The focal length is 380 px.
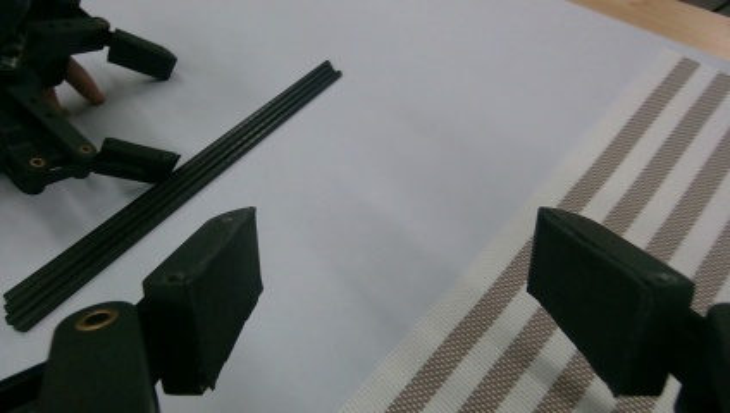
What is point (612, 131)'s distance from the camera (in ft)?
0.739

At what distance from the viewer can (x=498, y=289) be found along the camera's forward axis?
0.183 metres

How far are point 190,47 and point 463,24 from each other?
215 millimetres

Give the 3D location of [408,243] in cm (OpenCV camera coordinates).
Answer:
(2.4, 2.0, 19.9)

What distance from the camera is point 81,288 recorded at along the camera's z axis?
20.1 cm

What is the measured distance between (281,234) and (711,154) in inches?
9.81

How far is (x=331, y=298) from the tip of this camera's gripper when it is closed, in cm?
8.8

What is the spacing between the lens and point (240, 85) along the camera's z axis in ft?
0.881

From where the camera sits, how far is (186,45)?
0.296m

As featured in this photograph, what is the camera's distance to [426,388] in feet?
0.539

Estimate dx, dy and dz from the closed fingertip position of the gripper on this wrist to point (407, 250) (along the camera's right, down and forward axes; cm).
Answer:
(1.4, 1.7, 8.4)

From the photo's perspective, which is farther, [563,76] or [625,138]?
[563,76]

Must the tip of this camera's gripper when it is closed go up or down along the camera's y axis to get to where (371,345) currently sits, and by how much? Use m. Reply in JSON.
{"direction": "down", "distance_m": 0.058}

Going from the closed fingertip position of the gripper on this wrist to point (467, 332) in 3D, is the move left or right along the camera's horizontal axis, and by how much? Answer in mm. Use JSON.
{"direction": "right", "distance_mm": 39}

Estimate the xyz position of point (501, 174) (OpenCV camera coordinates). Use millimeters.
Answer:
(79, -18, 216)

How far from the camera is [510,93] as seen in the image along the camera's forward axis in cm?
24.6

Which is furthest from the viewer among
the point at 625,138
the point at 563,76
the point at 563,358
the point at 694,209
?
the point at 563,76

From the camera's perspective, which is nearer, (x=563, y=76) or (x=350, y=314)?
(x=350, y=314)

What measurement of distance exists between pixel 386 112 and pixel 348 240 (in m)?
0.093

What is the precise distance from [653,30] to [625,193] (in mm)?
185

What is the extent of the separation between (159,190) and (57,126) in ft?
0.188

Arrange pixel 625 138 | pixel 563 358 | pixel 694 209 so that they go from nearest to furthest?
1. pixel 563 358
2. pixel 694 209
3. pixel 625 138

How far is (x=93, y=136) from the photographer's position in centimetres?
25.4

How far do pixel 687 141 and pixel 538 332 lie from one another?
0.153 metres

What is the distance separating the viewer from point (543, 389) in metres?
0.161

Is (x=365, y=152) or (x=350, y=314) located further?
(x=365, y=152)

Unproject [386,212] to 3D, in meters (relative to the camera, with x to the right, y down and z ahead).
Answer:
(0.012, 0.004, 0.209)
